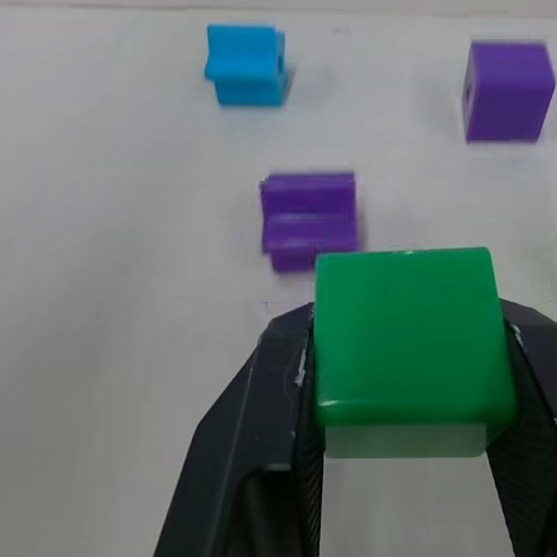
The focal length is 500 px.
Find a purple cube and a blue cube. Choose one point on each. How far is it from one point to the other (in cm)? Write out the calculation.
Purple cube: at (509, 82), depth: about 18.2 cm
Blue cube: at (245, 70), depth: about 21.2 cm
Difference across the image: about 10.5 cm
Depth difference = 21.2 - 18.2 = 3.0 cm
Total distance = sqrt(difference across the image^2 + depth difference^2) = sqrt(10.5^2 + 3.0^2) = 10.9 cm
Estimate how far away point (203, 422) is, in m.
0.062
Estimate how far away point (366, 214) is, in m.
0.178
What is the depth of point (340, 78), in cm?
23.4
